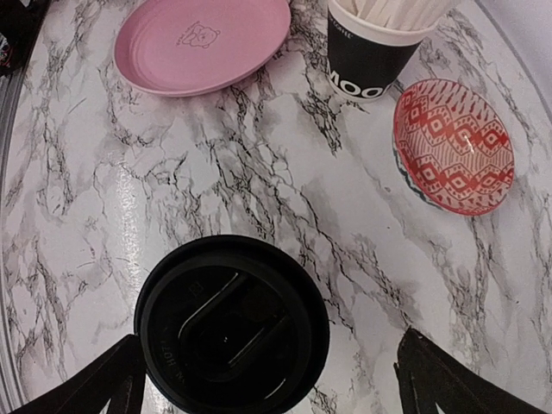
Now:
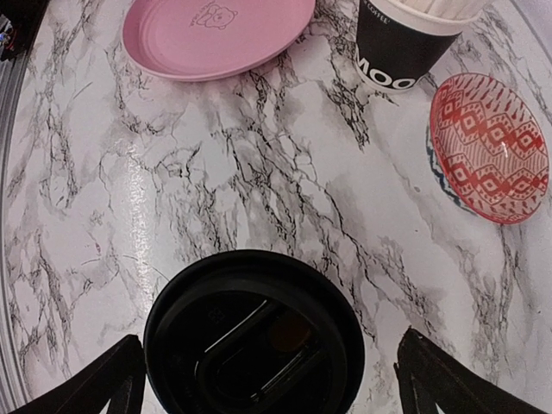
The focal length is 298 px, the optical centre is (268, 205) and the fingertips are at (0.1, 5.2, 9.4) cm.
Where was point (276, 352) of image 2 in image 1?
[248, 321]
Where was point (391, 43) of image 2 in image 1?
[357, 56]
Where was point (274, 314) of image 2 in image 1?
[245, 286]
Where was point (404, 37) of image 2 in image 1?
[367, 49]
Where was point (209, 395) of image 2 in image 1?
[190, 362]
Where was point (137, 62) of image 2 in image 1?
[127, 79]
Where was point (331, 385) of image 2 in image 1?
[297, 350]
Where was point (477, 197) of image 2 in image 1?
[446, 194]
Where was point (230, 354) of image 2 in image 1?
[208, 323]
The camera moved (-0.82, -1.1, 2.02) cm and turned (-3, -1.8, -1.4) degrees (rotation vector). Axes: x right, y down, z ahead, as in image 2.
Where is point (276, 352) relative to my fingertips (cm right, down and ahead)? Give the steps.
Match in image 1: (248, 321)
Lens distortion: too large to triangulate
Depth ≈ 9.5 cm
Right of the camera ≈ 0.3 cm
Down from the camera ≈ 5.1 cm
Offset = (right, down, depth) − fingertips = (0.3, 5.1, 9.5) − (0.1, 5.2, 9.4) = (0.2, -0.1, 0.1) cm
Between the fingers? yes
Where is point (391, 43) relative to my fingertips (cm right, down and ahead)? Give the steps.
Match in image 1: (357, 56)
Lens distortion: too large to triangulate
Depth ≈ 17.2 cm
Right of the camera ≈ 8.4 cm
Down from the camera ≈ -11.1 cm
Offset = (right, down, depth) − fingertips = (8.4, -11.1, 17.2) − (0.1, 5.2, 9.4) = (8.3, -16.3, 7.8) cm
Between the fingers? no
